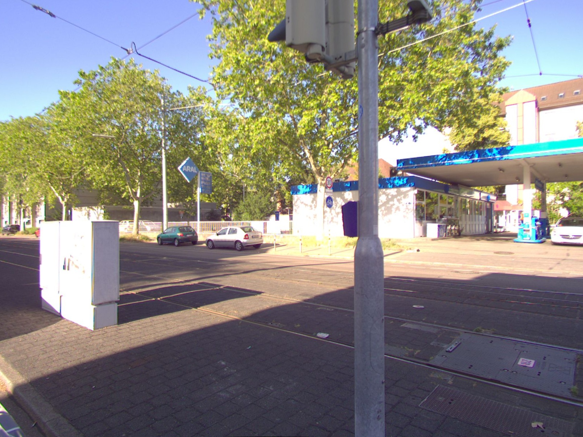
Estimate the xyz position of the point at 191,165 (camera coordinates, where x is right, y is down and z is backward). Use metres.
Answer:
(-8.51, -4.39, -30.53)

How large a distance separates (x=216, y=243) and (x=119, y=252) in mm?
17707

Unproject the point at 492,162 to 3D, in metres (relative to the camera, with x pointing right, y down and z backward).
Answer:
(11.54, -3.11, -21.58)

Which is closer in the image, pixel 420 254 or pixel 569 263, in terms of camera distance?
pixel 569 263

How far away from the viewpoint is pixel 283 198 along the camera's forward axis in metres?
63.4

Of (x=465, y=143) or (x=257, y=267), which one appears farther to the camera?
(x=465, y=143)

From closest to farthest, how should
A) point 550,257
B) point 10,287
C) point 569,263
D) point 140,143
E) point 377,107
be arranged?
point 377,107
point 10,287
point 569,263
point 550,257
point 140,143

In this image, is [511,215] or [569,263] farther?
[511,215]

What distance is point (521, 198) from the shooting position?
51.1 metres

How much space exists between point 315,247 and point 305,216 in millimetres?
7402

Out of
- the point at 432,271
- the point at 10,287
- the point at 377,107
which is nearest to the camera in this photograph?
the point at 377,107

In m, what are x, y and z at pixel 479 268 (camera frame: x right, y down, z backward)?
(6.42, 1.66, -12.84)

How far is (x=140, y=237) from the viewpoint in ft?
99.8

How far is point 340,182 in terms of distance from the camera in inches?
1037

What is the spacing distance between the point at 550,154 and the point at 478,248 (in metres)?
5.93

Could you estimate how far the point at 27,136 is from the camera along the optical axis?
119 feet

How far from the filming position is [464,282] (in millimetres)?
8467

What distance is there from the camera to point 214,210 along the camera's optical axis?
2298 inches

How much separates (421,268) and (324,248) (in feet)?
29.5

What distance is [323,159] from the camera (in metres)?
21.1

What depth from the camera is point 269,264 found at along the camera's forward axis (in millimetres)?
12119

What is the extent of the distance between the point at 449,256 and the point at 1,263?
703 inches

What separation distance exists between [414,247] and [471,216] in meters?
19.0
